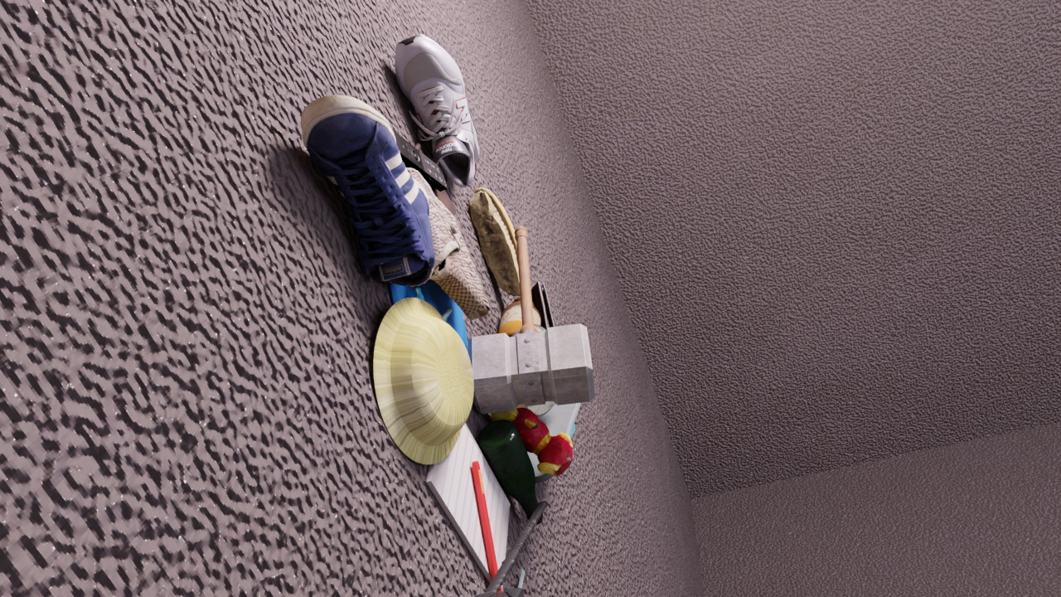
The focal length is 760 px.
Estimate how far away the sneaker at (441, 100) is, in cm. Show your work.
Edge pixels: (414, 36), (470, 185)
Real size across the line of sight ≈ 23.2 cm
Size in pixels = √((470 − 414)² + (185 − 36)²) = 159 px
Depth = focal length × real size ÷ size in pixels = 760 × 23.2 ÷ 159 = 110.9 cm
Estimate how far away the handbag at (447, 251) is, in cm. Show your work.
Edge pixels: (411, 168), (472, 318)
Real size across the line of sight ≈ 20.4 cm
Size in pixels = √((472 − 411)² + (318 − 168)²) = 162 px
Depth = focal length × real size ÷ size in pixels = 760 × 20.4 ÷ 162 = 95.7 cm
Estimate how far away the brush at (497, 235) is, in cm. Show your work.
Edge pixels: (480, 187), (516, 295)
Real size across the line of sight ≈ 19.3 cm
Size in pixels = √((516 − 480)² + (295 − 187)²) = 114 px
Depth = focal length × real size ÷ size in pixels = 760 × 19.3 ÷ 114 = 128.7 cm
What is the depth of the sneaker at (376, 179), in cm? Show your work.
Edge pixels: (326, 95), (417, 285)
Real size across the line of sight ≈ 21.6 cm
Size in pixels = √((417 − 326)² + (285 − 95)²) = 211 px
Depth = focal length × real size ÷ size in pixels = 760 × 21.6 ÷ 211 = 77.8 cm
